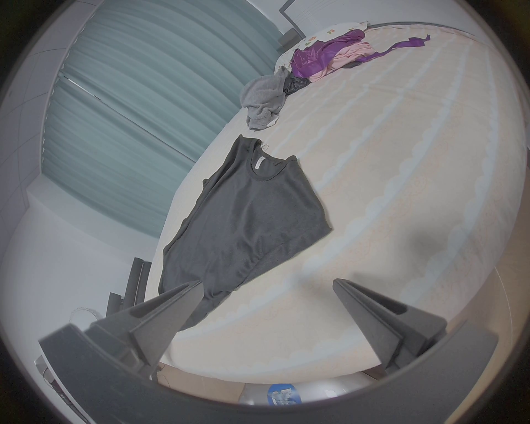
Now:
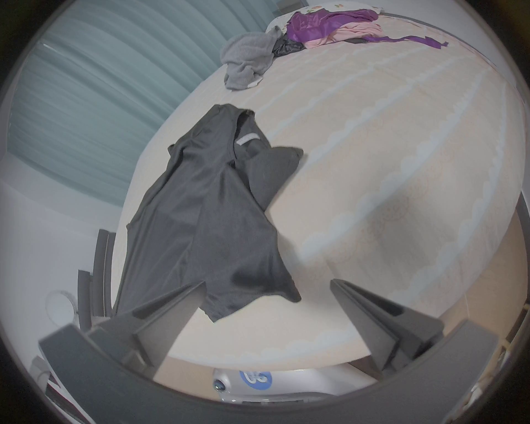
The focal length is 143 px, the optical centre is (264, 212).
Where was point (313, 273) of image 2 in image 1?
[334, 273]
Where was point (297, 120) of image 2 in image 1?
[310, 150]
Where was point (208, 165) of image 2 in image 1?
[240, 195]
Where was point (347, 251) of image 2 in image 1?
[362, 250]
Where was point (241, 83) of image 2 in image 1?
[262, 123]
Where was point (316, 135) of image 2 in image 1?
[327, 159]
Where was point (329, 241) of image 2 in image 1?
[345, 244]
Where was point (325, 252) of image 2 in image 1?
[342, 253]
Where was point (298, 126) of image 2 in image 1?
[311, 154]
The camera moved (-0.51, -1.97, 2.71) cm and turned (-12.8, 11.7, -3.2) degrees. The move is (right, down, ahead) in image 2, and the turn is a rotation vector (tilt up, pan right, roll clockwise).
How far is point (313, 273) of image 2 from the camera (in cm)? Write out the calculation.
Same point in image 1: (334, 273)
Lens distortion: too large to triangulate
Depth by eye ≈ 10.8 cm
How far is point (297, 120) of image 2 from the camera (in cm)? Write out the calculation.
Same point in image 1: (310, 150)
Lens distortion: too large to triangulate
Depth by eye ≈ 16.9 cm
